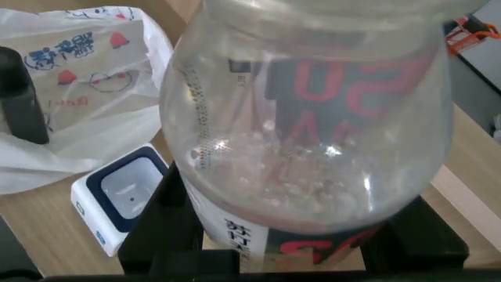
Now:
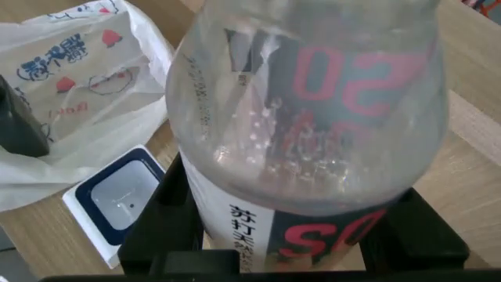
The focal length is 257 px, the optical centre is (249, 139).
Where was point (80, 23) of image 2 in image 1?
[94, 23]
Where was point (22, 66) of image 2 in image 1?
[30, 54]
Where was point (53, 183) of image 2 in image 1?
[58, 171]
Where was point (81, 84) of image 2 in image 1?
[83, 79]
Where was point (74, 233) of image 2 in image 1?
[73, 222]
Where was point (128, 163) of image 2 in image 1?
[137, 159]
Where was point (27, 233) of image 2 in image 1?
[25, 218]
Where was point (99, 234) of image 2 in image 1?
[109, 221]
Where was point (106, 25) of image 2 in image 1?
[118, 29]
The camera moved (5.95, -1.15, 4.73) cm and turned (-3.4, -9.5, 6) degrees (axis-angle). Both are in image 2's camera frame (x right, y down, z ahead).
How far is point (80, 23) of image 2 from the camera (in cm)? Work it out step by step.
In image 1: (94, 23)
Lens distortion: small
Without the rotation = (94, 23) rotated by (3.4, 9.5, -6) degrees = (133, 29)
Parallax in x = 133 - 80 = 53 px
Pixels from centre = 133 - 249 = -116 px
Depth = (focal length × move right - pixels from centre × move ahead) / parallax = (257 × 5.95 - (-116) × 4.73) / 53 = (1529.15 - (-548.68)) / 53 = 2077.83 / 53 = 39.2 cm
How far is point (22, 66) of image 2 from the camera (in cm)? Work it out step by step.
In image 1: (30, 54)
Lens distortion: small
Without the rotation = (30, 54) rotated by (3.4, 9.5, -6) degrees = (85, 67)
Parallax in x = 85 - 22 = 63 px
Pixels from centre = 85 - 249 = -164 px
Depth = (focal length × move right - pixels from centre × move ahead) / parallax = (257 × 5.95 - (-164) × 4.73) / 63 = (1529.15 - (-775.72)) / 63 = 2304.87 / 63 = 36.6 cm
